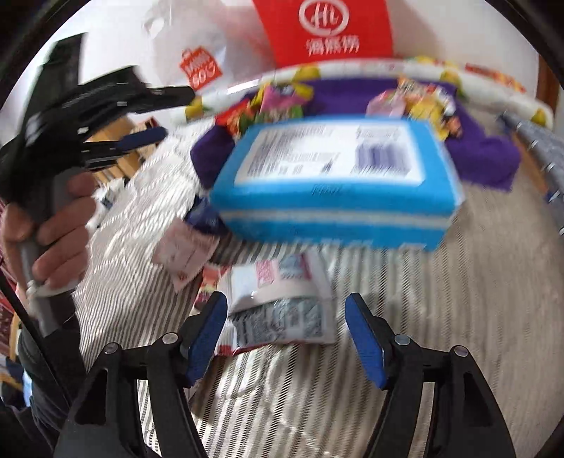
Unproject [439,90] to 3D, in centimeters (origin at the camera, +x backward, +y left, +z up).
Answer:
(-16.2, -18.0, 17.6)

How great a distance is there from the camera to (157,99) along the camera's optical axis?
108 mm

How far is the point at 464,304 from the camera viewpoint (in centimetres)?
10.3

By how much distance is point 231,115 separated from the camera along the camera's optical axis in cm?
25.3

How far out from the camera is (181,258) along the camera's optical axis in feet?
0.536

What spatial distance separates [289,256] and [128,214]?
11.70 inches

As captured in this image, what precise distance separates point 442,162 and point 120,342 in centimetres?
31.0

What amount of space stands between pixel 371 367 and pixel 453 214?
9.1cm

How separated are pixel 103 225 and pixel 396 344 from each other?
1.488 feet

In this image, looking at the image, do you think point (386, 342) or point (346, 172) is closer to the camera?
point (386, 342)

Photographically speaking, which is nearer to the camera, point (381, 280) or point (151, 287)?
point (381, 280)

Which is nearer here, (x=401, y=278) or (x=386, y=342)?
(x=386, y=342)

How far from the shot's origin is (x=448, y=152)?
5.47 inches

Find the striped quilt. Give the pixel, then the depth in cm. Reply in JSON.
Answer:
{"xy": [440, 317], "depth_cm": 10.5}

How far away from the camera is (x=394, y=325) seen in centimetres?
11.3

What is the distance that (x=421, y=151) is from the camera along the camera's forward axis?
0.350ft

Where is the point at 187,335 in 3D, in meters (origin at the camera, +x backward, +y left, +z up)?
(-0.066, 0.035, -0.034)

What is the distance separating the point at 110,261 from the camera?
22.9 cm
